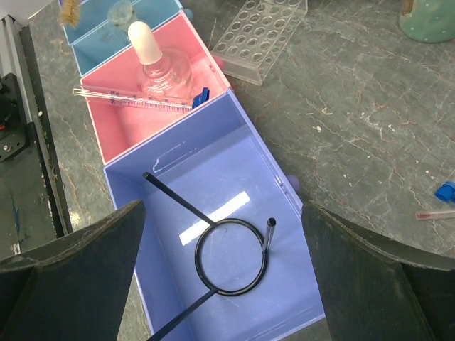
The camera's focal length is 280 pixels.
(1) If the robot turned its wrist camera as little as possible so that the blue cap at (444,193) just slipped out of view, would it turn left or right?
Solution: Left.
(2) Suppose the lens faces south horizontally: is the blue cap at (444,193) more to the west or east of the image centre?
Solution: West.
